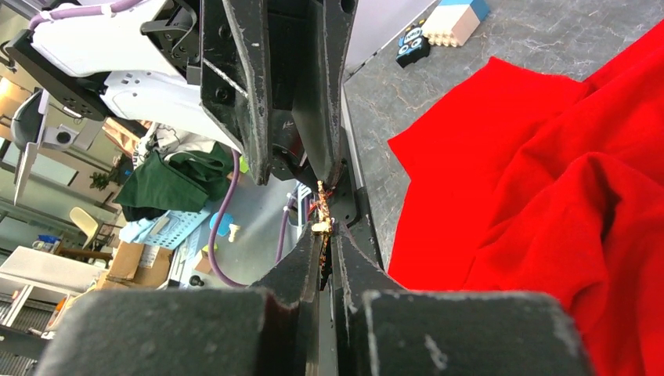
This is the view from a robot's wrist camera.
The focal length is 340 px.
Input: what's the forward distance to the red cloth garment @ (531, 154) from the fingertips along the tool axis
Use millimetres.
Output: 112 millimetres
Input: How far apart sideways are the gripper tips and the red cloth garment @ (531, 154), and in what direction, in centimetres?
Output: Right by 16.4 centimetres
